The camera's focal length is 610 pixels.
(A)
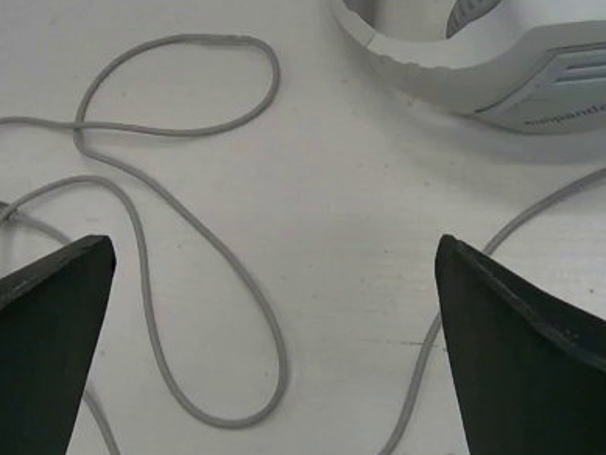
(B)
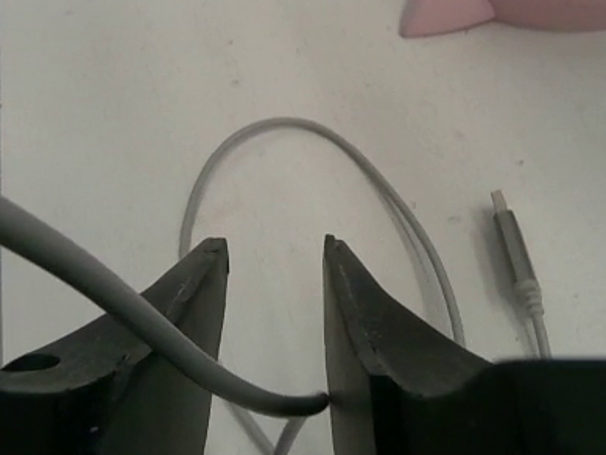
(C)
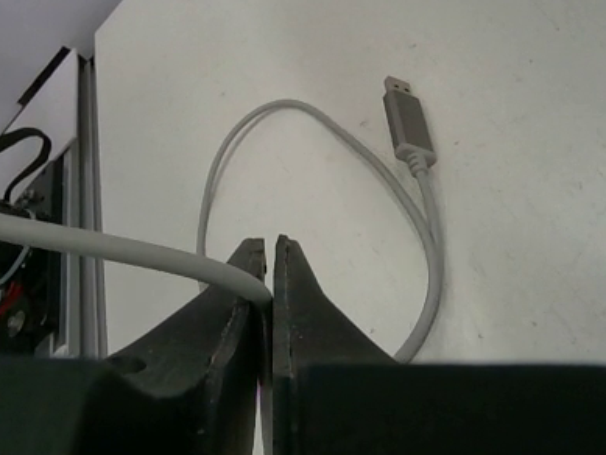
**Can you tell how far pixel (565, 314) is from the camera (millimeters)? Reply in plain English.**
The camera is separated from pixel (565, 314) by 191 mm.

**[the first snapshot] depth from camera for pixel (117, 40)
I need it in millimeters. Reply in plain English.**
Pixel (117, 40) has a depth from the camera of 395 mm.

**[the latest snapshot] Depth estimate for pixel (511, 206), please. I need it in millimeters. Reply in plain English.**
Looking through the camera, pixel (511, 206) is about 220 mm away.

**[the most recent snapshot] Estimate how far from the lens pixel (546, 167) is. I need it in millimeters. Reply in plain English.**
Relative to the camera, pixel (546, 167) sits at a depth of 216 mm.

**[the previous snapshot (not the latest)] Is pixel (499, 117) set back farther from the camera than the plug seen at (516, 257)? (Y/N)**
Y.

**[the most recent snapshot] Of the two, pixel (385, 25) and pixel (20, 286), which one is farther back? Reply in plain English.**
Of the pair pixel (385, 25) and pixel (20, 286), the one farther out is pixel (20, 286).

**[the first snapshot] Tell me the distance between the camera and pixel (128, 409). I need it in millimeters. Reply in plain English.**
Pixel (128, 409) is at a depth of 331 mm.

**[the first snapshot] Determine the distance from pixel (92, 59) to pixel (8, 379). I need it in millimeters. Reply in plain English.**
The distance from pixel (92, 59) to pixel (8, 379) is 338 mm.

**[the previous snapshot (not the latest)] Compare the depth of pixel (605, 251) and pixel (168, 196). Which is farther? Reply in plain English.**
Between pixel (605, 251) and pixel (168, 196), the object deeper in the scene is pixel (168, 196).

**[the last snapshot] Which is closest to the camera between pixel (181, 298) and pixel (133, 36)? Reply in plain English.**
Between pixel (181, 298) and pixel (133, 36), the one closer to the camera is pixel (181, 298).

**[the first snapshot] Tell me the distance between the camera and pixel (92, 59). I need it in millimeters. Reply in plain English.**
Measured from the camera, pixel (92, 59) is 396 mm away.

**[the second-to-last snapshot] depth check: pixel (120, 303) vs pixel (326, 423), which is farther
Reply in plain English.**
Ranking pixel (120, 303) and pixel (326, 423) by depth, the farther comes out as pixel (326, 423).

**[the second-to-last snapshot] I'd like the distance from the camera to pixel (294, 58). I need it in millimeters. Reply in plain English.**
The distance between the camera and pixel (294, 58) comes out to 341 mm.

